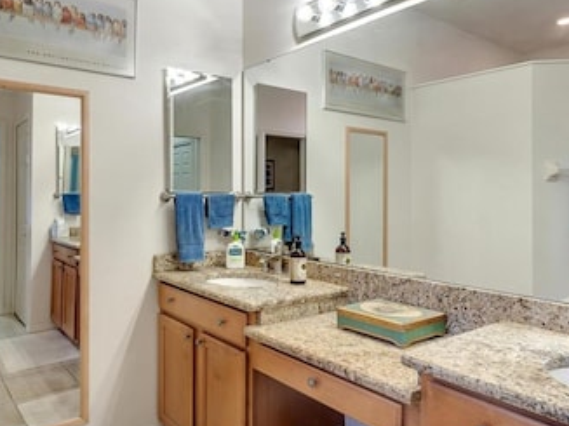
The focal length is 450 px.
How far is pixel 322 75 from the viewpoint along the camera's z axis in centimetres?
231

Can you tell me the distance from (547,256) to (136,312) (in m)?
1.93

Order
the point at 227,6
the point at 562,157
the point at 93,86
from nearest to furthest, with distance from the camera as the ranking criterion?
1. the point at 562,157
2. the point at 93,86
3. the point at 227,6

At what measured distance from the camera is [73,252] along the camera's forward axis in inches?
88.0

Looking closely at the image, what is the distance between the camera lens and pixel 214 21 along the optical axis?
266 cm

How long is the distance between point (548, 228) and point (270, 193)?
1493 mm

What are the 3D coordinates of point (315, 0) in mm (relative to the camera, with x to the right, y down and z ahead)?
(156, -1107, 2278)

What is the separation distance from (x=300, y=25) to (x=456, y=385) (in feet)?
6.37

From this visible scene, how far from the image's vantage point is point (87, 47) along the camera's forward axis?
2170 mm

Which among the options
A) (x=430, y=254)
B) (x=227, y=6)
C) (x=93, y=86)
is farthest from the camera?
(x=227, y=6)

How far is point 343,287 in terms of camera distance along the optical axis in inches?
86.1

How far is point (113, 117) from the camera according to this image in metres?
2.30

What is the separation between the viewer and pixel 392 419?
1.33 metres

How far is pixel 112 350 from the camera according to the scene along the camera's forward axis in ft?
7.81

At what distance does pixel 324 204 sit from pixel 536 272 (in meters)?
1.05

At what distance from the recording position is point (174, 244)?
8.44 ft

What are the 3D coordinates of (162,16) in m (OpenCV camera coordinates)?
(-0.69, -1.11, 2.43)

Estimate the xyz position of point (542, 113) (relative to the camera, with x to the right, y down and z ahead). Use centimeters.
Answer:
(85, -33, 152)

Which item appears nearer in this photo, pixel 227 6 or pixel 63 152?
pixel 63 152

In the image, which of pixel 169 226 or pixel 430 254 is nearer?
pixel 430 254

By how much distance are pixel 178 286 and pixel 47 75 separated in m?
1.21

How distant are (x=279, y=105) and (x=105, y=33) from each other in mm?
1005
